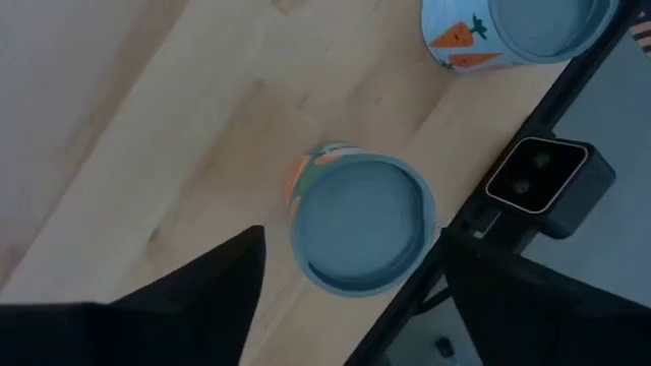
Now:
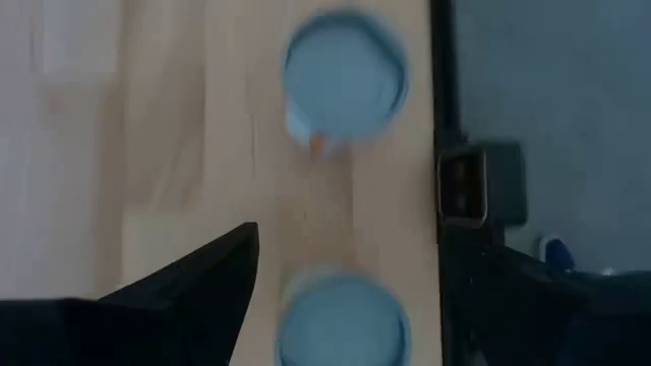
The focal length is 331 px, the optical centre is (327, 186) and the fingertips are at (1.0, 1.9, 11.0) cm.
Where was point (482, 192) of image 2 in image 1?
[558, 189]
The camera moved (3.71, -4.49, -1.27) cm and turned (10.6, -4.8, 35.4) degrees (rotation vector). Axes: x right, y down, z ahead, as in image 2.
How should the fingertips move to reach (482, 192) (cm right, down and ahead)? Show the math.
Same point in image 1: (558, 189)
Lens distortion: small
With the camera's turn undone = (558, 189) rotated by (-10.6, 4.8, -35.4) degrees = (570, 99)
Parallax in y = 99 - 192 = -93 px
Pixels from centre = 99 - 186 = -87 px
Depth = (focal length · move down - pixels from centre · move ahead) / parallax = (331 · (-4.49) - (-87) · (-1.27)) / (-93) = (-1486.19 - 110.49) / (-93) = -1596.68 / (-93) = 17.2 cm
Right of the camera = (x - centre x) · depth / focal length = (482 - 327) · 17.2 / 331 = 8.1 cm
Down from the camera = (y - centre y) · depth / focal length = (192 - 186) · 17.2 / 331 = 0.3 cm
Offset = (right, down, depth) - fingertips = (8.1, 0.3, 17.2) - (1.0, 1.9, 11.0) = (7.1, -1.6, 6.2) cm
Between the fingers? no
